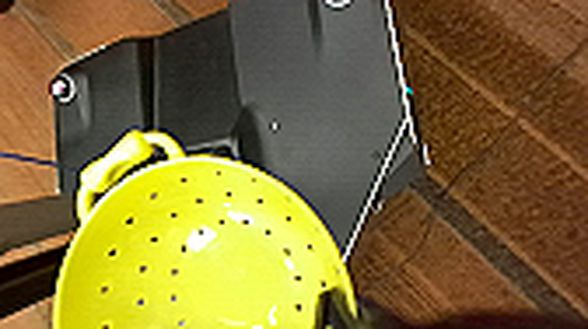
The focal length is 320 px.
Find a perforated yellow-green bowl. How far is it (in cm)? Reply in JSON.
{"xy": [229, 267], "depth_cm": 16.1}
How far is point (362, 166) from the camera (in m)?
0.396
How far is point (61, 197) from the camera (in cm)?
54.5
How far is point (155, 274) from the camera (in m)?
0.153
